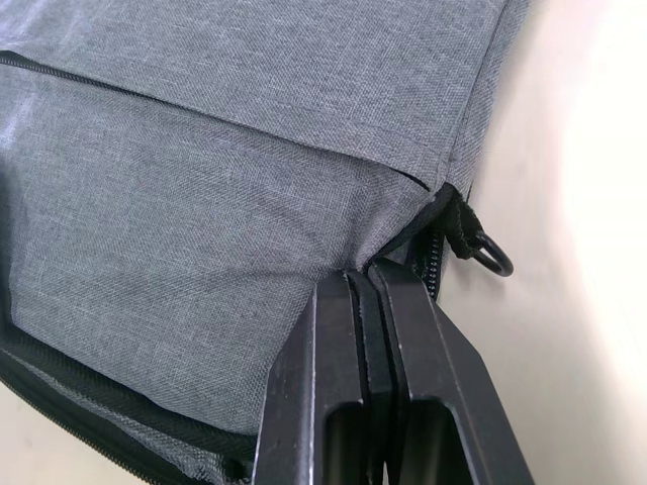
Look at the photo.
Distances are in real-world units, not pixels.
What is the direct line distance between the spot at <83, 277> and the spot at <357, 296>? Somewhere around 7.7cm.
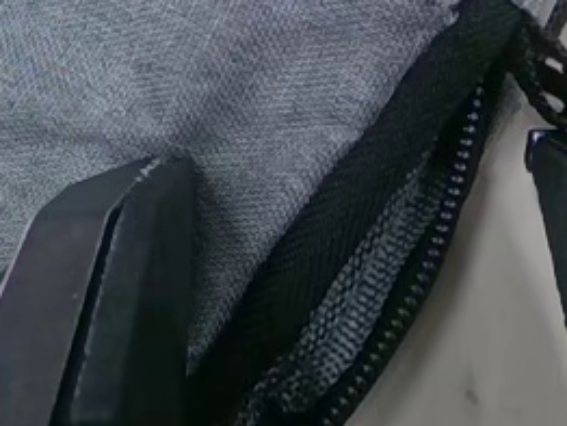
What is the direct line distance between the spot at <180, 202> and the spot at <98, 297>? Somewhere around 2.2cm.
